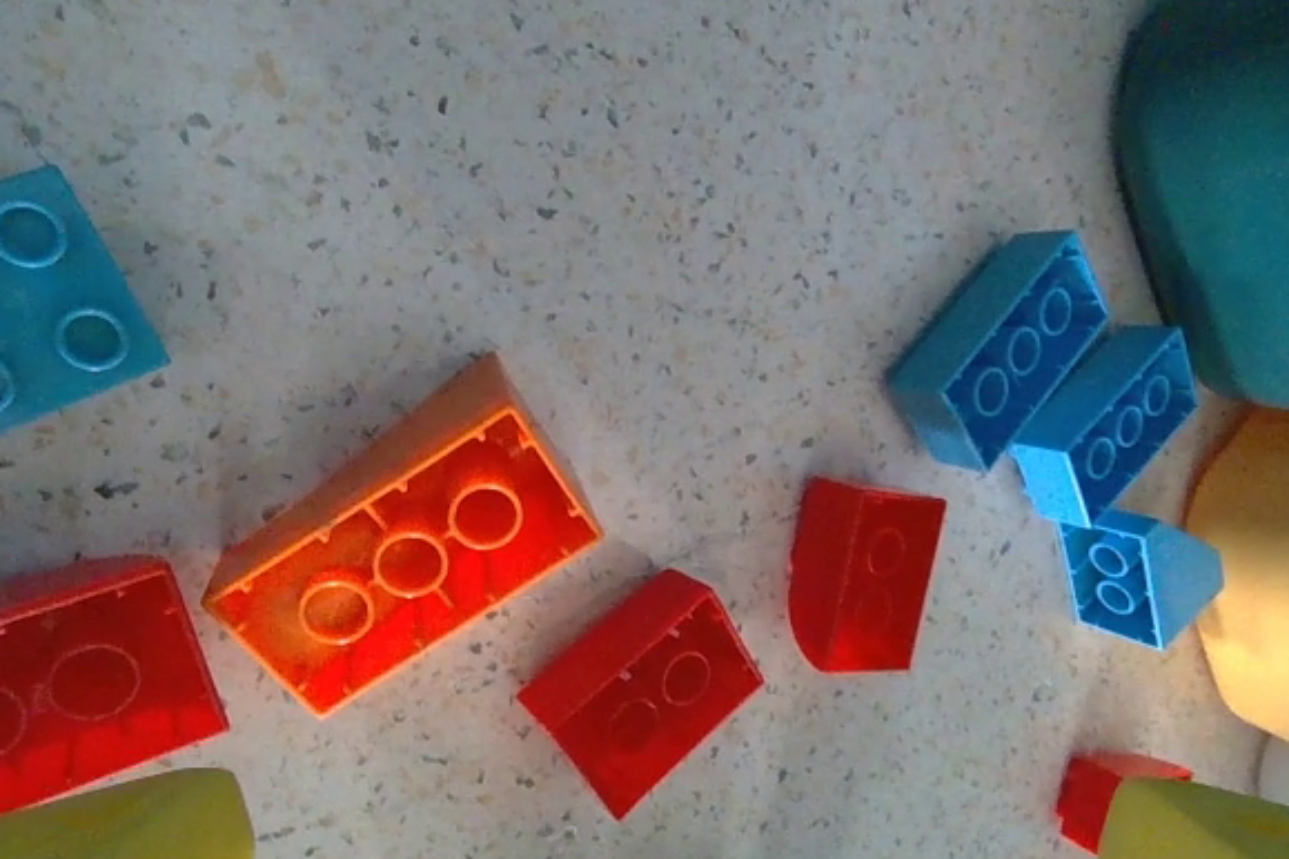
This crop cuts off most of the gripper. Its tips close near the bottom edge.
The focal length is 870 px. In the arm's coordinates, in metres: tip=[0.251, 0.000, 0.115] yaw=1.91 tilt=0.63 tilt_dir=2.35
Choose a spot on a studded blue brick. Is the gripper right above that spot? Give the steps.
Studded blue brick: at (50, 328)
Where the gripper would land: (436, 606)
Error right in the image: about -0.053 m
Error up in the image: about 0.052 m
Image right, in the arm's axes = (cos(yaw), sin(yaw)) = (cos(1.91), sin(1.91)) = (-0.333, 0.943)
Image up, in the arm's axes = (-sin(yaw), cos(yaw)) = (-0.943, -0.333)
Move = error right * image right + error up * image up = -0.053 * (-0.333, 0.943) + 0.052 * (-0.943, -0.333) = (-0.031, -0.067) m
Target = tip + move = (0.251, 0.000) + (-0.031, -0.067) = (0.220, -0.067) m
Distance to move = sqrt((-0.031)^2 + (-0.067)^2) = 0.074 m
Lined up (within 0.02 m)? 0.074 >= 0.02, so no
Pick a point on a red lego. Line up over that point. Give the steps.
Red lego: at (633, 695)
Where the gripper would land: (436, 606)
Error right in the image: about 0.043 m
Error up in the image: about -0.030 m
Image right, in the arm's axes = (cos(yaw), sin(yaw)) = (cos(1.91), sin(1.91)) = (-0.333, 0.943)
Image up, in the arm's axes = (-sin(yaw), cos(yaw)) = (-0.943, -0.333)
Move = error right * image right + error up * image up = 0.043 * (-0.333, 0.943) + (-0.030) * (-0.943, -0.333) = (0.014, 0.051) m
Target = tip + move = (0.251, 0.000) + (0.014, 0.051) = (0.265, 0.051) m
Distance to move = sqrt(0.014^2 + 0.051^2) = 0.053 m
Lined up before moving (within 0.02 m)? 0.053 >= 0.02, so no
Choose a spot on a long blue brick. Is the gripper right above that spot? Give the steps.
Long blue brick: at (1129, 399)
Where the gripper would land: (436, 606)
Error right in the image: about 0.222 m
Error up in the image: about 0.026 m
Image right, in the arm's axes = (cos(yaw), sin(yaw)) = (cos(1.91), sin(1.91)) = (-0.333, 0.943)
Image up, in the arm's axes = (-sin(yaw), cos(yaw)) = (-0.943, -0.333)
Move = error right * image right + error up * image up = 0.222 * (-0.333, 0.943) + 0.026 * (-0.943, -0.333) = (-0.098, 0.201) m
Target = tip + move = (0.251, 0.000) + (-0.098, 0.201) = (0.153, 0.201) m
Distance to move = sqrt((-0.098)^2 + 0.201^2) = 0.224 m
Lined up (within 0.02 m)? 0.224 >= 0.02, so no
